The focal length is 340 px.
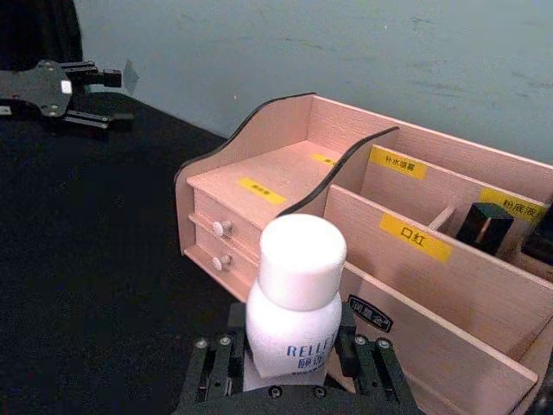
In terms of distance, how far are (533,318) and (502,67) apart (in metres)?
0.250

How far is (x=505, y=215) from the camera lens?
0.215 m

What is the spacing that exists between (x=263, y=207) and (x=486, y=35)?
276mm

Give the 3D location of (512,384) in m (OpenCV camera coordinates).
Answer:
(0.113, 0.084, 0.160)

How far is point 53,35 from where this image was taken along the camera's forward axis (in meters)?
0.792

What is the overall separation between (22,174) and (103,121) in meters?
0.214

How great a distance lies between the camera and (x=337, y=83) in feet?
1.465

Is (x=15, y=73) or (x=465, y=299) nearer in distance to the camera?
(x=465, y=299)

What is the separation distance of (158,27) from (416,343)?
2.236 feet

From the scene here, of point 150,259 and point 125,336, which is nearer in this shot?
point 125,336

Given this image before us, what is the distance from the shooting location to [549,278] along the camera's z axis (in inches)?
8.02

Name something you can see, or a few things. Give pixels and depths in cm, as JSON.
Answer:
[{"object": "bottle", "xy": [294, 303], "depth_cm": 12.4}]

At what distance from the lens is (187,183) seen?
303mm

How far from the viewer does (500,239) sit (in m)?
0.221

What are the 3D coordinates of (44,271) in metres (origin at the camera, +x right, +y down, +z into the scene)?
(-0.207, 0.058, 0.303)

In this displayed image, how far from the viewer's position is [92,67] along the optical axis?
36.3 cm

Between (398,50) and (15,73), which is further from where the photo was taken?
(398,50)

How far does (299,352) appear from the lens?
13.1cm
